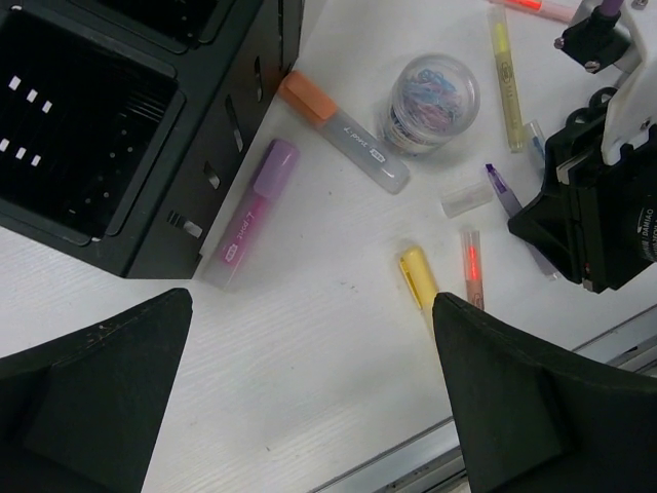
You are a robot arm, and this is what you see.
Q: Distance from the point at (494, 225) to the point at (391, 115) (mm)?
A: Approx. 122 millimetres.
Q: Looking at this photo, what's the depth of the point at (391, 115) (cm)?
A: Approx. 27.7 centimetres.
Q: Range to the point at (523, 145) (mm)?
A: Approx. 324 millimetres.
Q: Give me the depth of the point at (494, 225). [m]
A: Approx. 0.318 metres.
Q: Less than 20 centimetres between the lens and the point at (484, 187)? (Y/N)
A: N.
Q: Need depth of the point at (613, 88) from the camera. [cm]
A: Approx. 33.0 centimetres.
